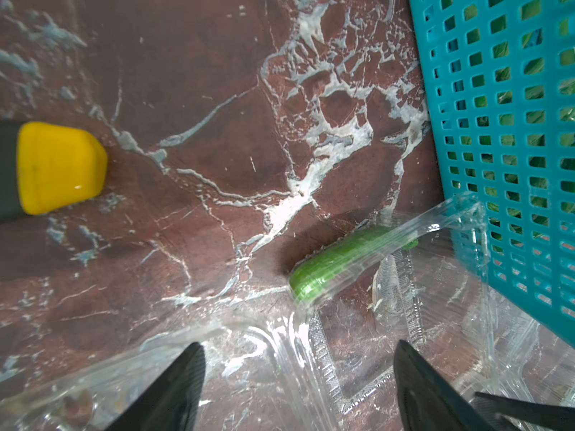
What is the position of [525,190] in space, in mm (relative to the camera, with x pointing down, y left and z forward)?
(-14, -142, 137)

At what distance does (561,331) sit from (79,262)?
0.291 metres

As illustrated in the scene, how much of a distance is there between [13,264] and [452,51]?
0.254 meters

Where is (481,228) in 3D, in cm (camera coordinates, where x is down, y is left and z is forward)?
(0.9, -14.8, 17.7)

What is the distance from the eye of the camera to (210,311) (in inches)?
5.78

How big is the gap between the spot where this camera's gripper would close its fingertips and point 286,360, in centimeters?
9.0

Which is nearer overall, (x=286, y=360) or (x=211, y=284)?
(x=211, y=284)

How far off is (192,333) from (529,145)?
0.214 metres

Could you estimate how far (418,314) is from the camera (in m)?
0.214

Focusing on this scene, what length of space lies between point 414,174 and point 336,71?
0.095 meters

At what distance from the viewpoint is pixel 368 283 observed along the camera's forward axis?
0.613 ft

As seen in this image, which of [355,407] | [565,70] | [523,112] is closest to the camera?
[565,70]

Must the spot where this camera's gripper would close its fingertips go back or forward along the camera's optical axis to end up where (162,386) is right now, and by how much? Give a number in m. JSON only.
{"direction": "back", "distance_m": 0.022}

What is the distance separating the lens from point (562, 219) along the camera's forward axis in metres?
0.126

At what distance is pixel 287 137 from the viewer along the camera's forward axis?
0.145 m

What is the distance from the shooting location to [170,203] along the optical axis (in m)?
0.130

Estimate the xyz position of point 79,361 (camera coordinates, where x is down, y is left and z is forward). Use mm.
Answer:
(70, 106, 128)

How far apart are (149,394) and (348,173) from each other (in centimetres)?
14.5

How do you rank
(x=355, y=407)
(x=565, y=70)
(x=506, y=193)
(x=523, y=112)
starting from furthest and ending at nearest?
(x=355, y=407), (x=506, y=193), (x=523, y=112), (x=565, y=70)

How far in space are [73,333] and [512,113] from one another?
0.829ft

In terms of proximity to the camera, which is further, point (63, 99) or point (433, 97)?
point (433, 97)

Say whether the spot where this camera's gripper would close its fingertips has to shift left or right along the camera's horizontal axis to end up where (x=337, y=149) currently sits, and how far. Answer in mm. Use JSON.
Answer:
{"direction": "right", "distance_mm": 29}

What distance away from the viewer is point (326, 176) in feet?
0.521

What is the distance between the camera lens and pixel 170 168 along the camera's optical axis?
0.417 feet

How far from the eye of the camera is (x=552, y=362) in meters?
0.338

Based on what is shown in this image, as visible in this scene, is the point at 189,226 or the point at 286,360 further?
the point at 286,360

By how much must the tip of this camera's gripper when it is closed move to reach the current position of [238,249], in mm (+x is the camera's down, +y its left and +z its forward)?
(-31, 33, 51)
